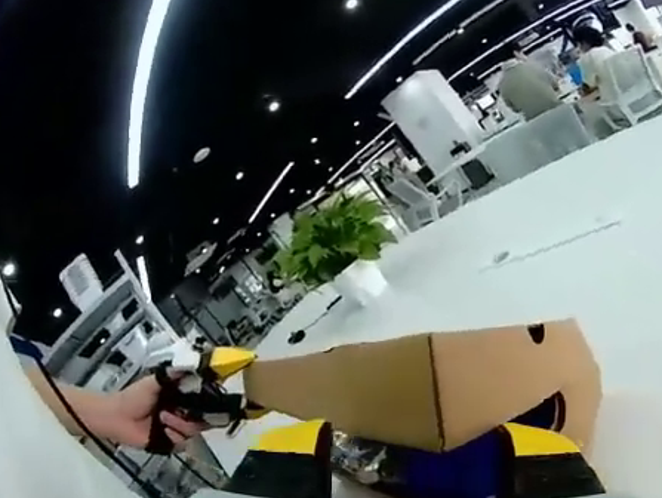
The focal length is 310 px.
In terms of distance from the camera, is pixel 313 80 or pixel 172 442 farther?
pixel 313 80

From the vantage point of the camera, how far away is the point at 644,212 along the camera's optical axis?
0.953ft

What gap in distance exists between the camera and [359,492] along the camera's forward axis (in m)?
0.283

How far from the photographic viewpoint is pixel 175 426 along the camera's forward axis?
0.287 meters

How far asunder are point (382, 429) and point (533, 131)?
131.9 centimetres

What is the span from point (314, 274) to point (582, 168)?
2.686 feet

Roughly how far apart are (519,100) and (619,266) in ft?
8.319

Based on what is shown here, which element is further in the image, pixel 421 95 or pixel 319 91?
pixel 421 95

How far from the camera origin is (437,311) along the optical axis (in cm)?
55.5

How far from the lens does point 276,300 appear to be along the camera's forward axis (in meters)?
5.717

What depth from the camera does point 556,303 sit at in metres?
0.320

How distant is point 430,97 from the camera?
491.8cm

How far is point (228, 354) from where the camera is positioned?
303 millimetres

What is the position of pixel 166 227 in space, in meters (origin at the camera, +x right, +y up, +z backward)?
(-2.461, 0.377, -4.169)

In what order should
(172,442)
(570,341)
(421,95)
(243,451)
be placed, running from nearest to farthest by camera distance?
(570,341) → (172,442) → (243,451) → (421,95)

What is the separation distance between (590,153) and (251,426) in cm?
124.8

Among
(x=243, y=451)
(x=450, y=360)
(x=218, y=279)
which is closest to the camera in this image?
(x=450, y=360)

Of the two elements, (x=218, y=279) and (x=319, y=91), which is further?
(x=218, y=279)

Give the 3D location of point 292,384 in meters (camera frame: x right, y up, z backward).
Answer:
(-0.030, -0.092, -0.203)

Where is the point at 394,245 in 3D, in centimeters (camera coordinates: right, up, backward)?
(29.5, 1.8, -143.3)

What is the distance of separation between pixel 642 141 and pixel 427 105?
517.5 centimetres

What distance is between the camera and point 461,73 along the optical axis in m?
5.478

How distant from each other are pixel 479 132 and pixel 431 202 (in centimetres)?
322.0
